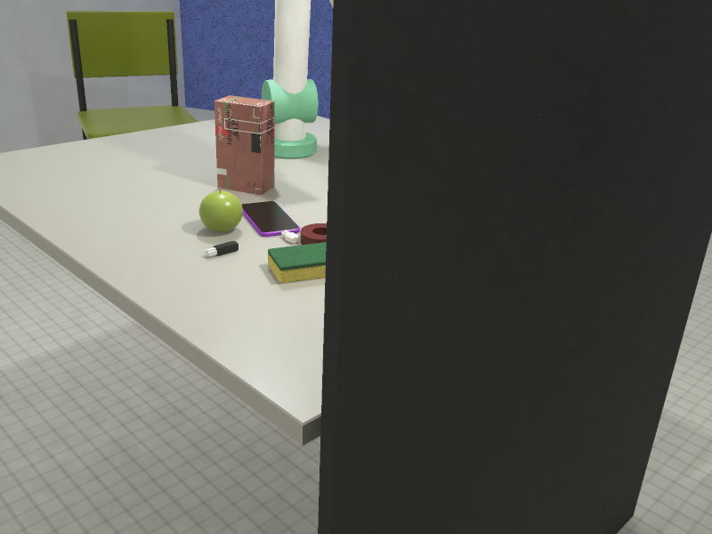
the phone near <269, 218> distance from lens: 124 centimetres
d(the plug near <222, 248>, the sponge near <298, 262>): 14 centimetres
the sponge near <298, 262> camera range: 104 centimetres
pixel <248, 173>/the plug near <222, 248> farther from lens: Pixel <248, 173>
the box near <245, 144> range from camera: 134 centimetres
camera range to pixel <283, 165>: 156 centimetres
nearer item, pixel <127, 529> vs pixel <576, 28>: Pixel <576, 28>
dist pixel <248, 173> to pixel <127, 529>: 81 centimetres
